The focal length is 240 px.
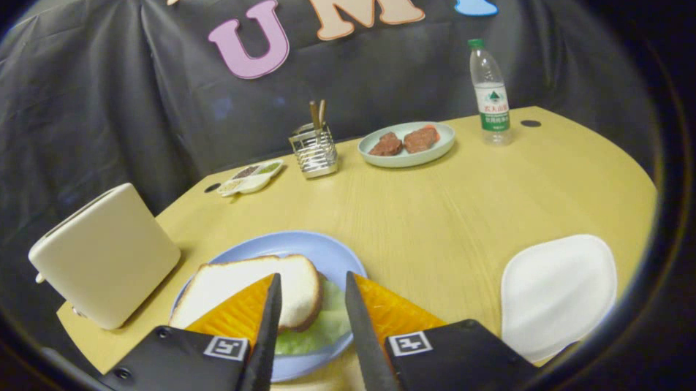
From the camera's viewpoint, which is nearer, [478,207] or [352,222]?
[478,207]

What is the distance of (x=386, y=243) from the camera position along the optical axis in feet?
0.896

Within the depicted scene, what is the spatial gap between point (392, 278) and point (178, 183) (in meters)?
0.968

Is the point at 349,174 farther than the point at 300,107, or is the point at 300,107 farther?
the point at 300,107

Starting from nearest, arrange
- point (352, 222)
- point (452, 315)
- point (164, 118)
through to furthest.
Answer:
point (452, 315), point (352, 222), point (164, 118)

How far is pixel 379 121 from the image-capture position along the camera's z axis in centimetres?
75.9

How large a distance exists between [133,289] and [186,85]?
0.926m

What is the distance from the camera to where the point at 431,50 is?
594mm

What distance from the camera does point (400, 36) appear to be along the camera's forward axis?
582 millimetres

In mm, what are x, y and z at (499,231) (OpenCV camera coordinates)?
(174, 48, 231)

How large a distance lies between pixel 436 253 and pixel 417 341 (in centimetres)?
17.8

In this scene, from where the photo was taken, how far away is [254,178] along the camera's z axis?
0.545 metres

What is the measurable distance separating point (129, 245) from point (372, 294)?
322 millimetres

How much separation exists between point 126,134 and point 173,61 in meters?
0.415

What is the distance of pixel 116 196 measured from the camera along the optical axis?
0.202 meters

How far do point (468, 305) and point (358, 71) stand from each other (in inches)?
29.74

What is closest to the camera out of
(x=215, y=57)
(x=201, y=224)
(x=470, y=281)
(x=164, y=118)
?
(x=470, y=281)

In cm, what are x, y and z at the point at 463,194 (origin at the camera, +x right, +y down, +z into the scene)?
(16.5, 0.1, 31.3)

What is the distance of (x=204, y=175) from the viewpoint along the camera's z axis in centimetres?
90.0

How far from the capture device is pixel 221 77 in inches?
27.89

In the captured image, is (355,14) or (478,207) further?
(355,14)

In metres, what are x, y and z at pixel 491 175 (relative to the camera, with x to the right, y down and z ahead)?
(0.232, -0.033, 0.333)

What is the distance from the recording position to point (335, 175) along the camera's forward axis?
0.489 metres
